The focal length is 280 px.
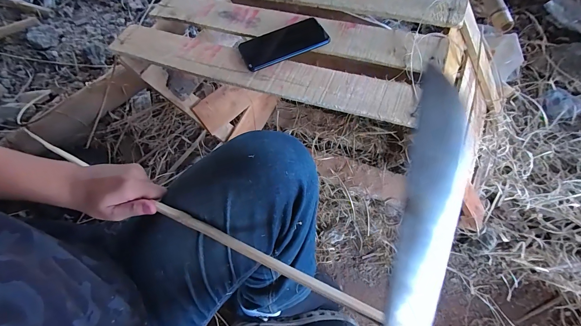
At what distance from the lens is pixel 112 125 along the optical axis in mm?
826

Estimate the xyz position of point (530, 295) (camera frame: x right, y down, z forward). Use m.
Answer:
(0.531, 0.294, 0.617)

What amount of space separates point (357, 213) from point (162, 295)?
0.47 m

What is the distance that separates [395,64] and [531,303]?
0.61 meters

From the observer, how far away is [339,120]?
0.76 m

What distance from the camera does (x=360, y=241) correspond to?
2.230ft

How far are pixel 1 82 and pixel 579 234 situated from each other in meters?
1.71

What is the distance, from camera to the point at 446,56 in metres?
0.47

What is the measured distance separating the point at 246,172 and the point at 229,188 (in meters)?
0.03

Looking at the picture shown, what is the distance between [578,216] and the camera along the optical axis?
0.61m

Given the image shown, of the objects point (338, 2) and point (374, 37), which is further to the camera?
point (338, 2)

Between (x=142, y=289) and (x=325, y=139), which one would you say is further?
(x=325, y=139)

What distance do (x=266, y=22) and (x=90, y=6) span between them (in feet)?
3.43

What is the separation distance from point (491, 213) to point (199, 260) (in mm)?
671

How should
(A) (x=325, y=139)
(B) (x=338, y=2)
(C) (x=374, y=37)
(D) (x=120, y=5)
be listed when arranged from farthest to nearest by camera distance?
(D) (x=120, y=5)
(A) (x=325, y=139)
(B) (x=338, y=2)
(C) (x=374, y=37)

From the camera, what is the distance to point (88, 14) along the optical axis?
111.6 cm

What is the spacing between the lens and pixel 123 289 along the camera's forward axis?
0.33 m

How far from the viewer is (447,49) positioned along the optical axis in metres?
0.48

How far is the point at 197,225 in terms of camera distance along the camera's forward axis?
0.31m

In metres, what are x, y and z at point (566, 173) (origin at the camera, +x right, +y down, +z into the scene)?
(0.676, 0.026, 0.684)

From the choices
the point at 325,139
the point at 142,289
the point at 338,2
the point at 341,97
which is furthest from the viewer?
the point at 325,139

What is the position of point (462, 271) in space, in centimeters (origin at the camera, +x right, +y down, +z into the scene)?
(40.1, 25.4, 65.1)

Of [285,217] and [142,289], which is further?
[142,289]
